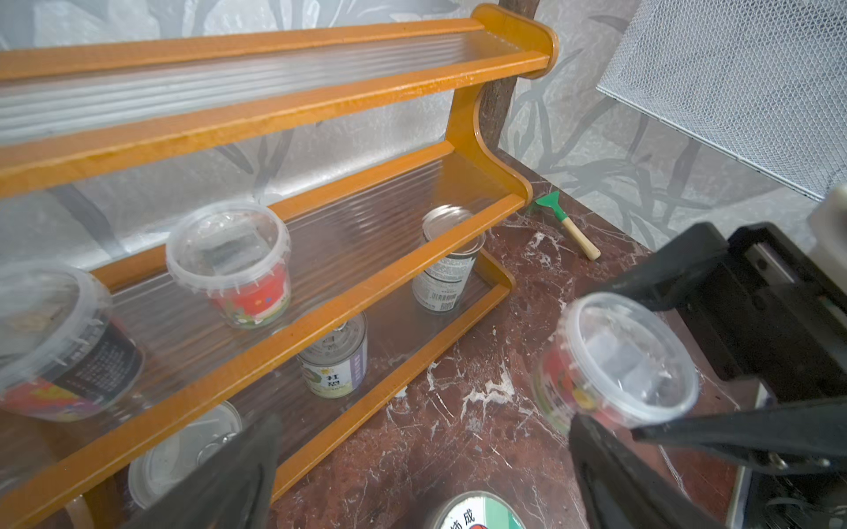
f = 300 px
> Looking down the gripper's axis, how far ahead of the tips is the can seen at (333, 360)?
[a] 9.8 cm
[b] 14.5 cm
b
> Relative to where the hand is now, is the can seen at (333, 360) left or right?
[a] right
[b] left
b
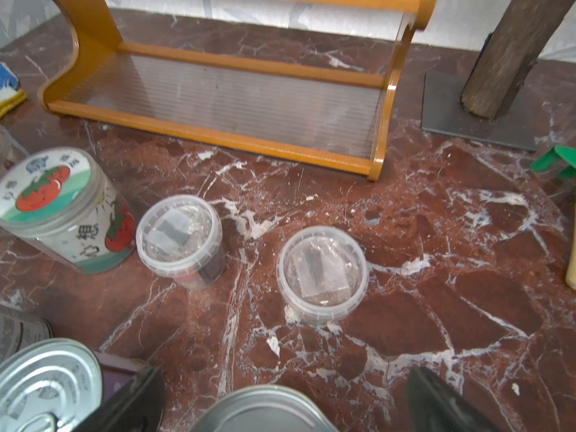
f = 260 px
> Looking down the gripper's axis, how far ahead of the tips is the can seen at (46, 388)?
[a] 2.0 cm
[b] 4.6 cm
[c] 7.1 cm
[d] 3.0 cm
d
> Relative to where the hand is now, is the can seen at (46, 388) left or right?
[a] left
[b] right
a
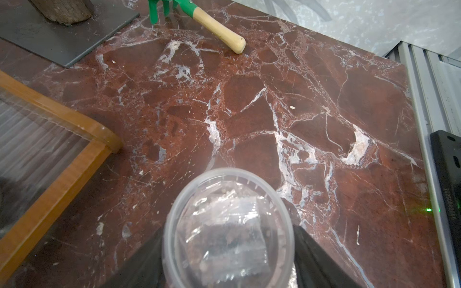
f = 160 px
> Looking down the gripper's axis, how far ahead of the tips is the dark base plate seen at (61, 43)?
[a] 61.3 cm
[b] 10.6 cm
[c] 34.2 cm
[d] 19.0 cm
d
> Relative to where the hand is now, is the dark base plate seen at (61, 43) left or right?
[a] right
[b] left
b
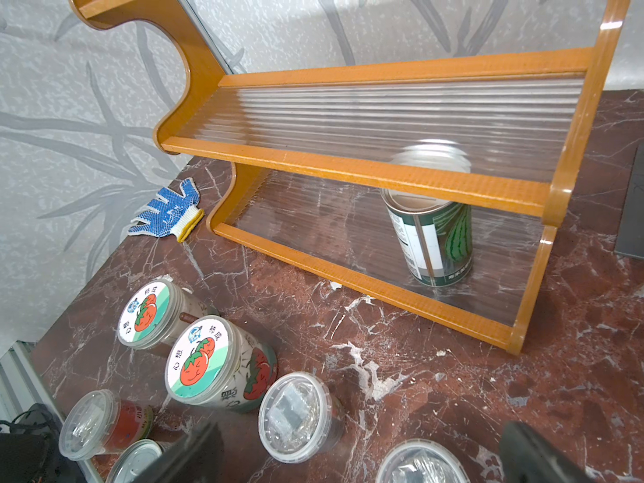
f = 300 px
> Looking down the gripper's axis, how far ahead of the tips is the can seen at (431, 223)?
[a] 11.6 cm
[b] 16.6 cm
b
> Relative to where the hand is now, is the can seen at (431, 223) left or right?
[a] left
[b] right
b
